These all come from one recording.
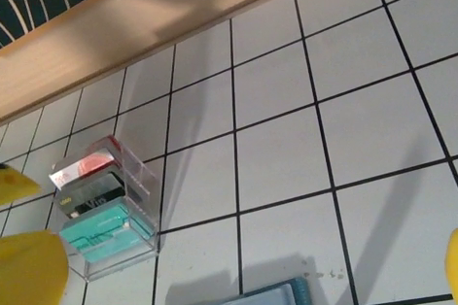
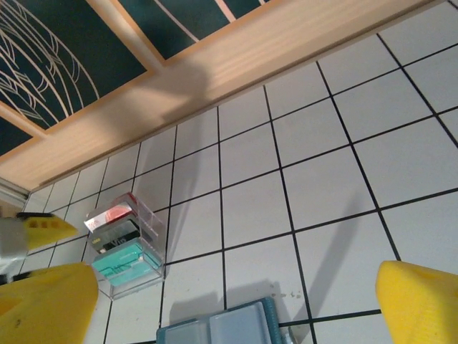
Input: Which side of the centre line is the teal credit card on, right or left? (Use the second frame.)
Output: left
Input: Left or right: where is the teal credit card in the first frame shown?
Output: left
